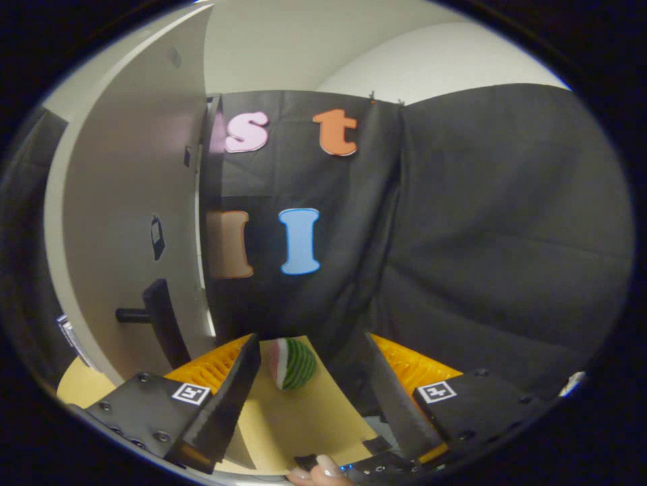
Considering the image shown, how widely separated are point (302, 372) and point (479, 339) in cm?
53.9

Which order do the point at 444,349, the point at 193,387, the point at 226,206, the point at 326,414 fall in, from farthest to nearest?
the point at 226,206, the point at 444,349, the point at 326,414, the point at 193,387

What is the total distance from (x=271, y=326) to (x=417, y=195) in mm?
802

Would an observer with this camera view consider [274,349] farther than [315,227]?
No

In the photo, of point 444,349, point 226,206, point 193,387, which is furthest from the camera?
point 226,206

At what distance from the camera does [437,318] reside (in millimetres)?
606

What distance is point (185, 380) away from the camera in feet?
0.224

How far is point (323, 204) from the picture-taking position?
0.765m

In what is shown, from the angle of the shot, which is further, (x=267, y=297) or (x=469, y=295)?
(x=267, y=297)

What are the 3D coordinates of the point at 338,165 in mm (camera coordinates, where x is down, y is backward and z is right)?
(-320, -747, 55)

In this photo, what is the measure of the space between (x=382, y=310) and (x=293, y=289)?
38.4cm

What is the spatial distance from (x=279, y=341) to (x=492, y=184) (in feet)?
2.801

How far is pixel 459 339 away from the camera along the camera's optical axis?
1.670 ft

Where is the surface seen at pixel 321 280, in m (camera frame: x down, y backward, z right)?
(0.160, -0.815, -0.009)

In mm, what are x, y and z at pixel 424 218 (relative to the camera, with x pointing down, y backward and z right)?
(-98, -689, 342)

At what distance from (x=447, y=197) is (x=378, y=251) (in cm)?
34.8

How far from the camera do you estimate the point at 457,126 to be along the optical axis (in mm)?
516

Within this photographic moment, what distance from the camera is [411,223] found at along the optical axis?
29.26 inches

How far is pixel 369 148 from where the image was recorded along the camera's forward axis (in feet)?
2.429

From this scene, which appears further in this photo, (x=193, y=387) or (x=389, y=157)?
(x=389, y=157)

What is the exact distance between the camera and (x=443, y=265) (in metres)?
0.606

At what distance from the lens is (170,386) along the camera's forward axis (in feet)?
0.181

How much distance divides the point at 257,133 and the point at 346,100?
14.99 inches
